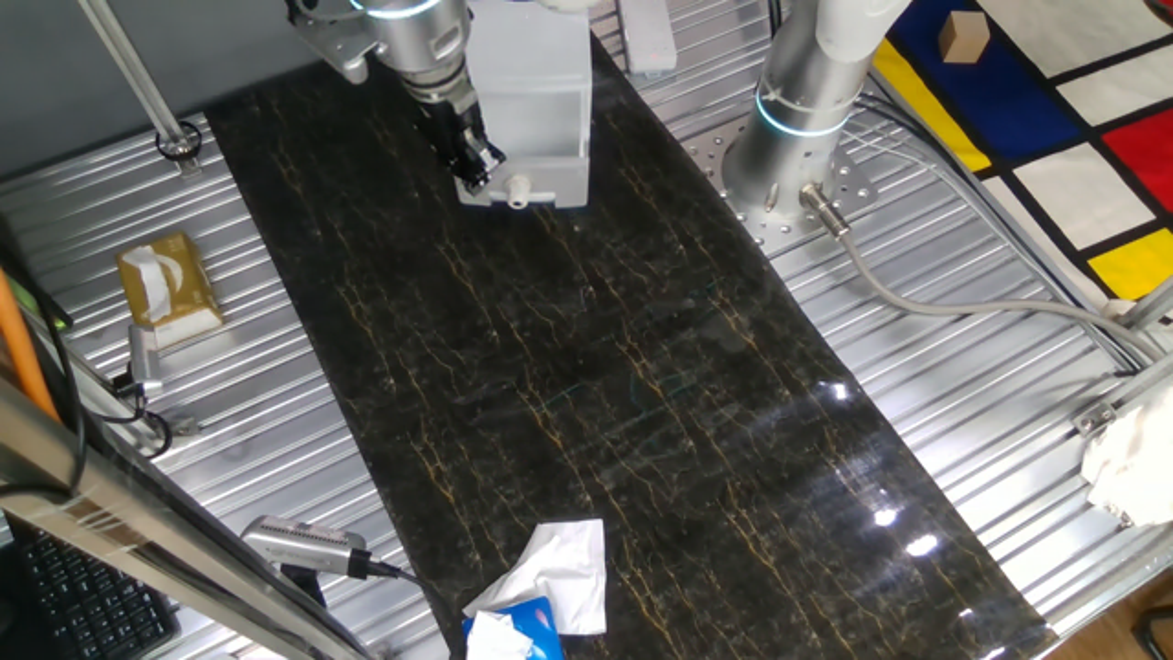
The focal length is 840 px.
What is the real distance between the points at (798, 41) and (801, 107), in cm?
9.1
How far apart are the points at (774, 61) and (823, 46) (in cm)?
8.9
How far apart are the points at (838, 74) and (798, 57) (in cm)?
5.1
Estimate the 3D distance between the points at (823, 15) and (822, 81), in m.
0.10
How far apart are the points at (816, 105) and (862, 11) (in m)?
0.15
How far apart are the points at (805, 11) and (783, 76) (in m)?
0.09
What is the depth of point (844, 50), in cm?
95.3
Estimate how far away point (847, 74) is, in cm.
99.1
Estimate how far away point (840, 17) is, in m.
0.90
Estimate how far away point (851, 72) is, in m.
0.99
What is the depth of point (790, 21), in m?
0.98
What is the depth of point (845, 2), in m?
0.88
